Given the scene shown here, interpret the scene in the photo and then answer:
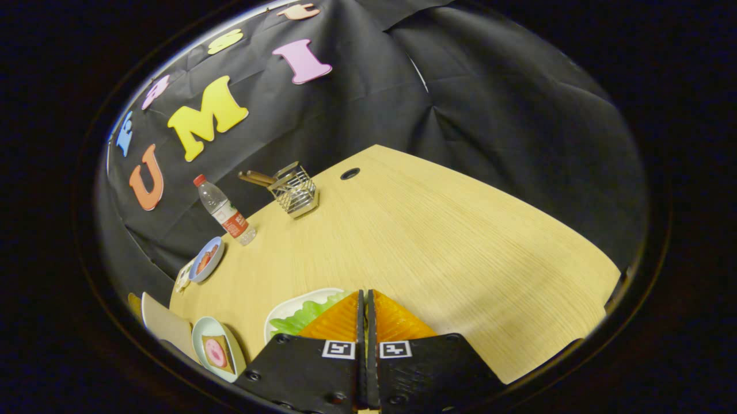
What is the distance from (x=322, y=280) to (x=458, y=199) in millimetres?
226

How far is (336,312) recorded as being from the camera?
102mm

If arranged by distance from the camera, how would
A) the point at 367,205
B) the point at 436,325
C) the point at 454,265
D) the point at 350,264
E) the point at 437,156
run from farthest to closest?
the point at 437,156 → the point at 367,205 → the point at 350,264 → the point at 454,265 → the point at 436,325

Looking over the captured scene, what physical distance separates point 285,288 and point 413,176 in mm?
316

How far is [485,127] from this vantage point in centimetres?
49.8

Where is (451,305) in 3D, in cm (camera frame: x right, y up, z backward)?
(7.0, -9.9, -13.5)

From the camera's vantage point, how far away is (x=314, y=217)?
37.6 centimetres

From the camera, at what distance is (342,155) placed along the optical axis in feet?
2.402

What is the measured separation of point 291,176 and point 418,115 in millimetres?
618

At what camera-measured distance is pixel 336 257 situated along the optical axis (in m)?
0.250

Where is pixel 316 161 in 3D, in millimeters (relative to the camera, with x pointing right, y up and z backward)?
(-233, 222, -704)

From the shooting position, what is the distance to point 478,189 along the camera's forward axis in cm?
24.4

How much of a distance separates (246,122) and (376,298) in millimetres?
783

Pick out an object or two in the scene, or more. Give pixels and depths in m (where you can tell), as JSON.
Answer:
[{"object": "pale plate", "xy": [201, 336]}, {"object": "cream-coloured block", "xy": [166, 324]}, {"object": "red label", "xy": [236, 225], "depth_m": 0.367}, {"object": "leafy greens", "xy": [304, 317]}]

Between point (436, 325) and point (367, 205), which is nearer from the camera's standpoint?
point (436, 325)

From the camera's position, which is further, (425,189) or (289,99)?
(289,99)

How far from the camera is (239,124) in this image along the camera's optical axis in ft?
1.637

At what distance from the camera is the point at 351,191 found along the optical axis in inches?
15.84
